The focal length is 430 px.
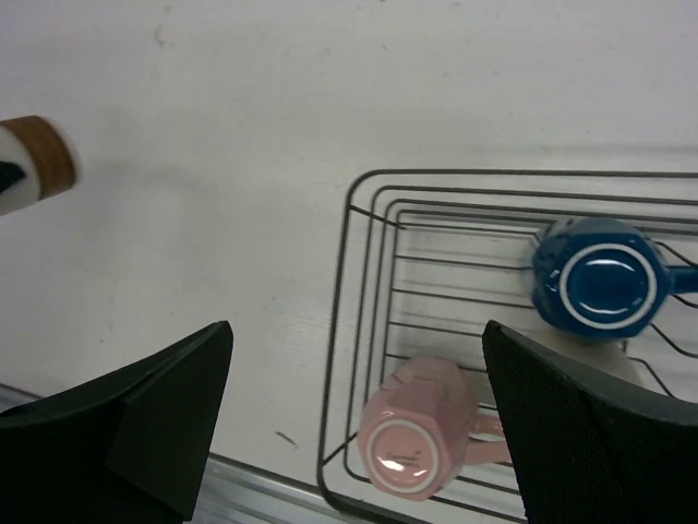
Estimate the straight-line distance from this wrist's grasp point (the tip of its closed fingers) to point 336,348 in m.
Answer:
0.281

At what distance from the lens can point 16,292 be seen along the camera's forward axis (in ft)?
1.846

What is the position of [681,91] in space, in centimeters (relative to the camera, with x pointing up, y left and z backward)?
(13.7, -25.0, -32.7)

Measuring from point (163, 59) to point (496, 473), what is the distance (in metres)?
0.545

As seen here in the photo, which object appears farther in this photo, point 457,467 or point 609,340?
point 457,467

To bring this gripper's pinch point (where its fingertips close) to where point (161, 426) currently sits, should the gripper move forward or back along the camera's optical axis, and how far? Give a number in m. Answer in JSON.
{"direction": "back", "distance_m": 0.054}

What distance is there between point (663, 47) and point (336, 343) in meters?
0.369

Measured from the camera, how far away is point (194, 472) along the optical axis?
11.4 cm

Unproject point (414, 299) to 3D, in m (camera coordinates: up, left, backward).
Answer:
(-0.028, -0.053, -0.398)

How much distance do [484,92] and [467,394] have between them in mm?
255

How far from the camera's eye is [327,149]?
0.418 m

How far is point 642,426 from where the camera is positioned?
0.063 metres

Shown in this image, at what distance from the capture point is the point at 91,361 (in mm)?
527

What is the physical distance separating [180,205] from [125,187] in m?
0.081

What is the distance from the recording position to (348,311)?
418mm

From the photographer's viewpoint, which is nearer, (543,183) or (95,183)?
(543,183)

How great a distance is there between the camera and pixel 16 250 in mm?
559

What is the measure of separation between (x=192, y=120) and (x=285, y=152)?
4.69 inches

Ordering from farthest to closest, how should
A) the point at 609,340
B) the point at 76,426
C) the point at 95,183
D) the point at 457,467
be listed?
the point at 95,183, the point at 457,467, the point at 609,340, the point at 76,426

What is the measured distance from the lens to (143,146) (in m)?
0.485

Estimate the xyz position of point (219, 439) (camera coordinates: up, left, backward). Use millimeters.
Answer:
(-188, 152, -470)

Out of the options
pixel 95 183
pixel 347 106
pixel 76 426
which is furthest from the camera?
pixel 95 183

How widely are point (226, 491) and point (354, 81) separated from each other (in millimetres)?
448

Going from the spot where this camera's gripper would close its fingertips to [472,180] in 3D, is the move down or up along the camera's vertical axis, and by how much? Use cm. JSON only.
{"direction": "up", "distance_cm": 9.6}

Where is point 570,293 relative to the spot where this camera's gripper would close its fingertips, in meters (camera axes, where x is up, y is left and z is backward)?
(0.005, -0.118, -0.084)

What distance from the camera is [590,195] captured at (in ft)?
1.147

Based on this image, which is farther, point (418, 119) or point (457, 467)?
point (418, 119)
